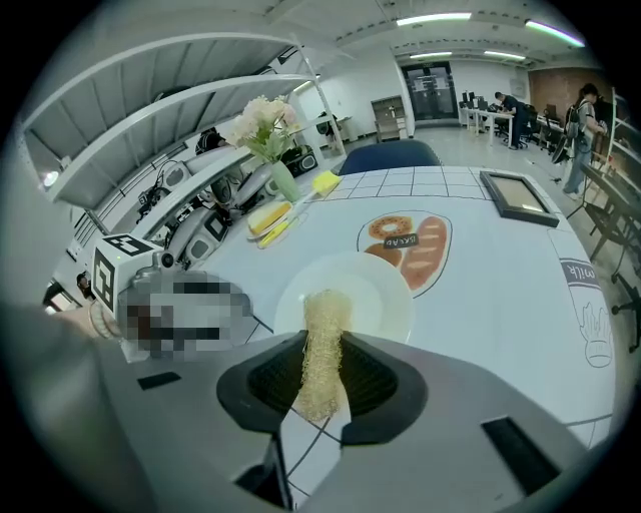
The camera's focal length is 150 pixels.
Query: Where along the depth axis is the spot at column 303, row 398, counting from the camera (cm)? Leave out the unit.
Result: 8.8
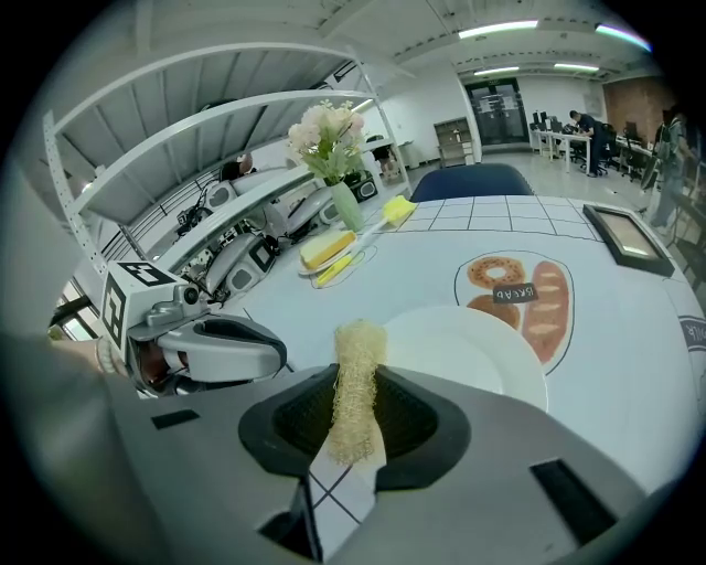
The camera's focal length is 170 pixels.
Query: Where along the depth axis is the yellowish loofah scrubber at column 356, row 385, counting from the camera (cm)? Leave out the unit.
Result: 9.3
